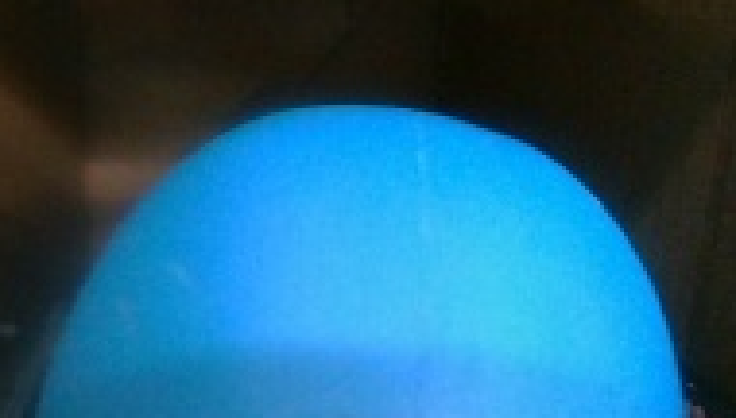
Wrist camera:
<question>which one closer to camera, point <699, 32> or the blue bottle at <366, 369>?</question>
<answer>the blue bottle at <366, 369></answer>
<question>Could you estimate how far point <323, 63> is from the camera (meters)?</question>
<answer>roughly 0.214 m</answer>
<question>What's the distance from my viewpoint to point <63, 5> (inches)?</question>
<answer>roughly 7.4 in</answer>
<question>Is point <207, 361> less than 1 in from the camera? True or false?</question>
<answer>false</answer>
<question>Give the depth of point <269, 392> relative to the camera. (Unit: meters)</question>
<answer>roughly 0.066 m</answer>
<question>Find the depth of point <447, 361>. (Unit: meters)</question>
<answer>roughly 0.069 m</answer>
